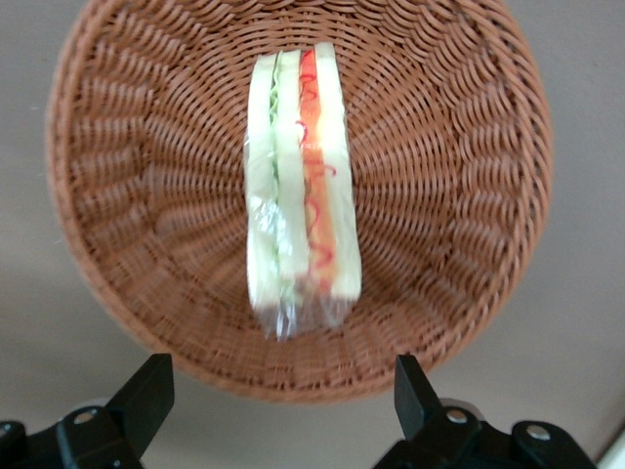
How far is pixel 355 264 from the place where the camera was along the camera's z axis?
0.184m

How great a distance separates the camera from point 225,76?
242 mm

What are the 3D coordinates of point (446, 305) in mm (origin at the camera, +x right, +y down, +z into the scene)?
(87, 44, 251)

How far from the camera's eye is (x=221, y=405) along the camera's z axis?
1.087 feet

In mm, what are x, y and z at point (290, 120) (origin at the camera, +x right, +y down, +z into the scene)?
(-12, -58, 185)

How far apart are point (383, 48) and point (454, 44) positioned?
4.3 cm

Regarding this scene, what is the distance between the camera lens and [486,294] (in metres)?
0.231

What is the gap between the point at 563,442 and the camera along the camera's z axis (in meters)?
0.093

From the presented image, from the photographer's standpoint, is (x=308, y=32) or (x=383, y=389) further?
(x=383, y=389)

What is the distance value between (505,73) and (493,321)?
185 millimetres

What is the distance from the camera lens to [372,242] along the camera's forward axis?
10.59 inches

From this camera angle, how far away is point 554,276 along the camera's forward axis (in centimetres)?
28.1

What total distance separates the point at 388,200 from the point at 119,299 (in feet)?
0.636

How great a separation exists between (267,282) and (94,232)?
14.0cm

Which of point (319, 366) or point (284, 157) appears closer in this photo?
point (284, 157)

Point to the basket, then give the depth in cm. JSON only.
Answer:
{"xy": [460, 195], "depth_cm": 25.4}

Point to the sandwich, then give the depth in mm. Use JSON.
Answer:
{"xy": [298, 187], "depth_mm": 181}

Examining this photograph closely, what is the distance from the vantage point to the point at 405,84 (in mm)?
236

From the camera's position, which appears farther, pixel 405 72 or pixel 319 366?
pixel 319 366
